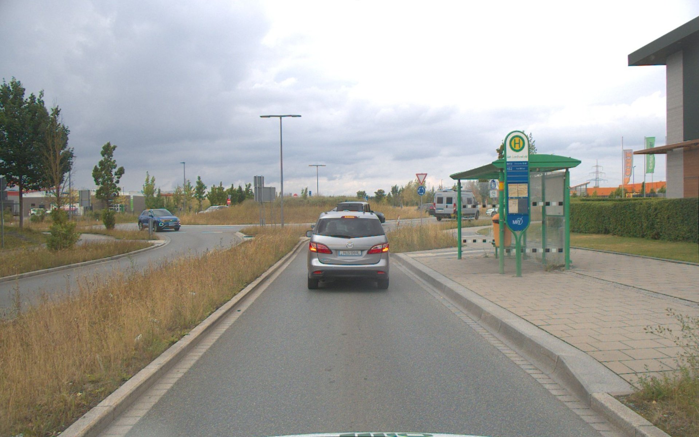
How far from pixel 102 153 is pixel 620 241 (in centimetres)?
3393

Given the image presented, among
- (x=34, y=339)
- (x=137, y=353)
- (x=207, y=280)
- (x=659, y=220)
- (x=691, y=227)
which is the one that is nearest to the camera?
(x=34, y=339)

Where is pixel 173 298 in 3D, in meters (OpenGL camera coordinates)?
(-2.62, -1.14, -8.47)

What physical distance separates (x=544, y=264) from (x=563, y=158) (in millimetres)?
2709

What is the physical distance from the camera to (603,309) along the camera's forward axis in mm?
8163

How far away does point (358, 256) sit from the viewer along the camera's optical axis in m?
11.9

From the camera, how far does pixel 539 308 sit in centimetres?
847

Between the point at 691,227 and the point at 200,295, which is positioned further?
the point at 691,227

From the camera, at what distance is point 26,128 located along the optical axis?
32725 mm

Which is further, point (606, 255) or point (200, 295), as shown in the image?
point (606, 255)

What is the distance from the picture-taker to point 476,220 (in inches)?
1677

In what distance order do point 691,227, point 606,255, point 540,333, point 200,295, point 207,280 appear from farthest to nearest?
1. point 691,227
2. point 606,255
3. point 207,280
4. point 200,295
5. point 540,333

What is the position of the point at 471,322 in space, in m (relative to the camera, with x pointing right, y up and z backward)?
(1.69, -1.48, -8.52)

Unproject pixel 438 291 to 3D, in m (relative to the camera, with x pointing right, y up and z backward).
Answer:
(1.71, -1.51, -12.10)

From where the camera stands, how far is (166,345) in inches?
243

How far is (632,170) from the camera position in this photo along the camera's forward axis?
7517cm

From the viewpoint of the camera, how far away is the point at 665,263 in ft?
43.5

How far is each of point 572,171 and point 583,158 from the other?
1.28 feet

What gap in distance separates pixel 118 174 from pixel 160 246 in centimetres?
1327

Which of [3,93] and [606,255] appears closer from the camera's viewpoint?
[606,255]

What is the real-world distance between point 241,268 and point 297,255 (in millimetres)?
9531

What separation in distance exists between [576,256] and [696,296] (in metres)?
7.58

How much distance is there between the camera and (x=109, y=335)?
6.26 meters
